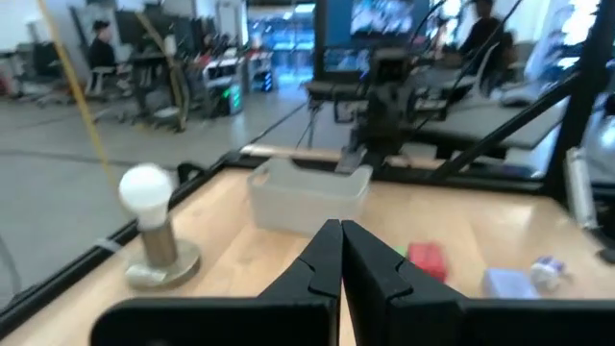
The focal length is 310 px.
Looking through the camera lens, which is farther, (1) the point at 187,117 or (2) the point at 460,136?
(1) the point at 187,117

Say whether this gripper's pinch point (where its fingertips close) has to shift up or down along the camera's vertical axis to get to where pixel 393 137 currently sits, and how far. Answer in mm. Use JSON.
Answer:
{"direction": "up", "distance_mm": 101}

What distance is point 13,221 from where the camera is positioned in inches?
80.80

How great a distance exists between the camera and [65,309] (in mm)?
368

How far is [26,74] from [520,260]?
6730mm

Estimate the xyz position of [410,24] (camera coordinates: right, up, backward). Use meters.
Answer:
(0.399, 0.600, -1.224)

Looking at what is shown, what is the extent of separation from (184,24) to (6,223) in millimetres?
3397

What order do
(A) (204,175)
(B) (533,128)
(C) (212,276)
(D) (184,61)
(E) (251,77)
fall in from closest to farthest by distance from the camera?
(C) (212,276) → (A) (204,175) → (B) (533,128) → (D) (184,61) → (E) (251,77)

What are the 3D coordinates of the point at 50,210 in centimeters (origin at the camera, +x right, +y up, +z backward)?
(-184.5, -24.8, -218.6)

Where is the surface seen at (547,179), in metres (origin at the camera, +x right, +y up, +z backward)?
(0.486, -0.006, -0.631)

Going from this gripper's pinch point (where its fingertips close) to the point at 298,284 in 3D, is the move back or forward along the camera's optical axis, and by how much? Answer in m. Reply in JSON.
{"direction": "back", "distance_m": 0.047}

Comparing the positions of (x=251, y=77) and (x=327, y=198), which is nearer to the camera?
(x=327, y=198)

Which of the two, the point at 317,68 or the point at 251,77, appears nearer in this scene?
the point at 317,68

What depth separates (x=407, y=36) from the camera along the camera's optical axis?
4.046ft

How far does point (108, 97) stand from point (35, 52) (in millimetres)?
1392

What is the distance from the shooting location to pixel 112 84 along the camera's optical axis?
4.547 metres

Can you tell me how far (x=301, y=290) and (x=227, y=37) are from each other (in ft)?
17.845

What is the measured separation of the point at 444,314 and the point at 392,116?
0.438 m

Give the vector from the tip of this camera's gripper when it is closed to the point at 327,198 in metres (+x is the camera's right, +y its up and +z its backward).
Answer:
(0.015, -0.014, -0.356)

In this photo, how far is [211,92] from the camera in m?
4.675

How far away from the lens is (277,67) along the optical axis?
523.1 cm

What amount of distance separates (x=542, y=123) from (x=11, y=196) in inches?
131.45

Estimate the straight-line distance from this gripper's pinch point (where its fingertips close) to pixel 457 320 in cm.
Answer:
7.4

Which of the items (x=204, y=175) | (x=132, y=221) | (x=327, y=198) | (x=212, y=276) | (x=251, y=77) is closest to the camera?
(x=212, y=276)

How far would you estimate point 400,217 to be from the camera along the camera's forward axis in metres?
0.567

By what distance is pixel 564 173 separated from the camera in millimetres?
601

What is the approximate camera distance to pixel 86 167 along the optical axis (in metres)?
2.933
